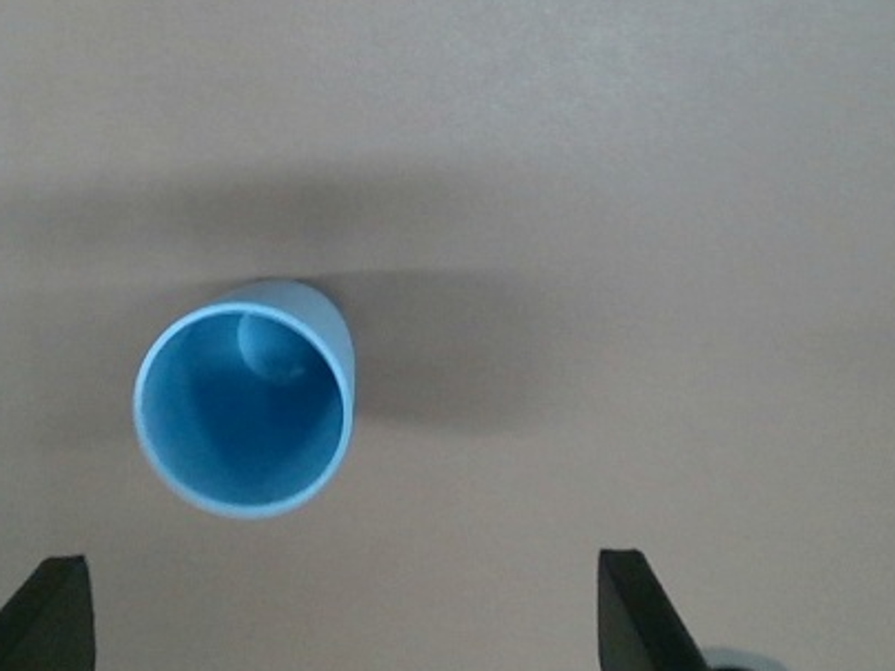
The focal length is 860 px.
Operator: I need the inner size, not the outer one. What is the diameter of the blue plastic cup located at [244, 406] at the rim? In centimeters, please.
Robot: approx. 7.3 cm
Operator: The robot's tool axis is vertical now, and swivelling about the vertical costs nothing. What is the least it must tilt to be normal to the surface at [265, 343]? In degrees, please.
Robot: approx. 4°
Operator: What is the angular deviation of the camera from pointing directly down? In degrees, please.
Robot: approx. 15°
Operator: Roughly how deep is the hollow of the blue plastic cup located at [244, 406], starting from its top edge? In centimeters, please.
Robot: approx. 10.1 cm
